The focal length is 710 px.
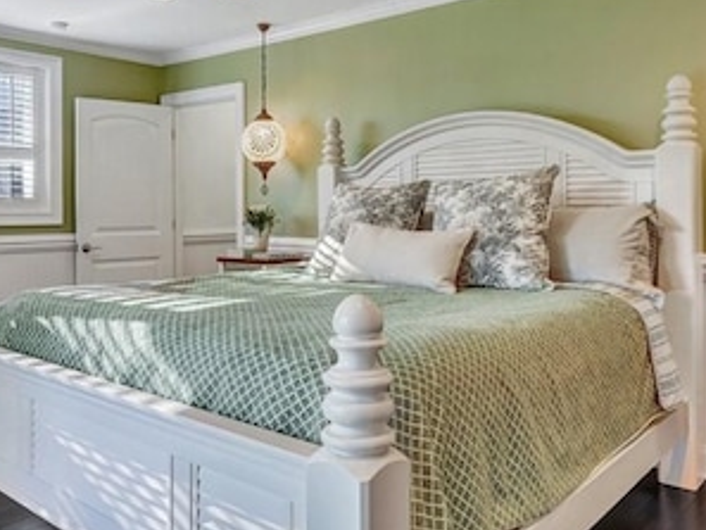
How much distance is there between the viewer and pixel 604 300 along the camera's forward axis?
269cm

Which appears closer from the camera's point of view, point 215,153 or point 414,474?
point 414,474

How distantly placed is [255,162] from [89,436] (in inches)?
114

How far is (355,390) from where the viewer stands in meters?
1.33

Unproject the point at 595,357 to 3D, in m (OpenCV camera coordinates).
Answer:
(0.77, 0.29, 2.34)

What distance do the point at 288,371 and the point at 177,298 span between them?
94 cm

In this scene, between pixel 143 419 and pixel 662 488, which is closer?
pixel 143 419

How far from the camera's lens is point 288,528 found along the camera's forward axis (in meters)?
1.51

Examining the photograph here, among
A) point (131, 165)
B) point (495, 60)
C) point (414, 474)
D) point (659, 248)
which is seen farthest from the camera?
point (131, 165)

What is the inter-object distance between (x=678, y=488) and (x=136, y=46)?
4460 millimetres

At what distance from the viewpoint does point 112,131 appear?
16.9 ft

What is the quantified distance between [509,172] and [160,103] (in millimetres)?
3153

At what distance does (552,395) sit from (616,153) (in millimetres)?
1664

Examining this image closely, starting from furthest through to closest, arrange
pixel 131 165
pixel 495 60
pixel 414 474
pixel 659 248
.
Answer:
pixel 131 165, pixel 495 60, pixel 659 248, pixel 414 474

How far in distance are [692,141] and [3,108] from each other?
13.7 ft

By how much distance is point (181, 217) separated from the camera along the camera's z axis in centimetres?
562

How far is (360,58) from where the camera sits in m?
4.32

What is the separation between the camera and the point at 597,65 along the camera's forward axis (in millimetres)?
3411

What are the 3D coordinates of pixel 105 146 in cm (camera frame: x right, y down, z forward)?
(-185, -89, 511)

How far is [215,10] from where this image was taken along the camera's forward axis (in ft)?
13.8

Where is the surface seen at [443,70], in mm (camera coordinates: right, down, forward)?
(502, -1110, 3953)

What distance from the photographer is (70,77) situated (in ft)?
16.1
